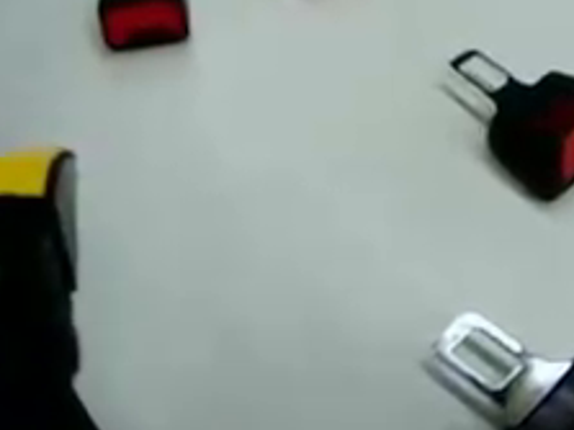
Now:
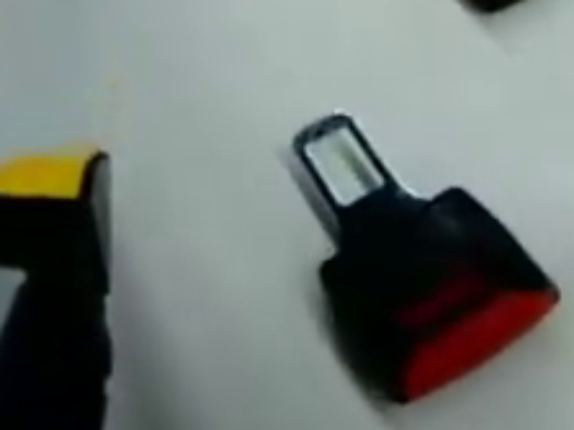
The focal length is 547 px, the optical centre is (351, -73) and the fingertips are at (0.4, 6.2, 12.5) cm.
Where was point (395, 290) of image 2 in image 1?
out of view
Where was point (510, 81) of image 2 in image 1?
out of view
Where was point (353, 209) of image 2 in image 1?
[507, 391]
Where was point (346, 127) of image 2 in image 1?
[475, 327]
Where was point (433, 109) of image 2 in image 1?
[527, 291]
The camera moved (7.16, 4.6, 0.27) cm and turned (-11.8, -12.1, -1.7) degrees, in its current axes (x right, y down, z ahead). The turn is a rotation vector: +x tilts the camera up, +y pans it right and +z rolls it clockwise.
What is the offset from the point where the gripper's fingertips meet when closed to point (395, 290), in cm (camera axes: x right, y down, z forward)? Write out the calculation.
Match in image 1: out of view, so can't triangulate
Depth by eye: about 10.7 cm
Right of the camera: about 1.0 cm
Down from the camera: about 8.5 cm
Offset = (right, down, depth) - fingertips = (1.0, 8.5, 10.7) - (0.4, 6.2, 12.5) = (0.6, 2.3, -1.8) cm
If I closed now, would that point be between the fingertips? no
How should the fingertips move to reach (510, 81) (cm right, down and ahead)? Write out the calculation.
Match in image 1: out of view, so can't triangulate
Depth by eye: about 17.5 cm
Right of the camera: about 5.4 cm
Down from the camera: about 5.2 cm
Offset = (right, down, depth) - fingertips = (5.4, 5.2, 17.5) - (0.4, 6.2, 12.5) = (5.0, -1.0, 5.0) cm
If I closed now, would that point be between the fingertips? no
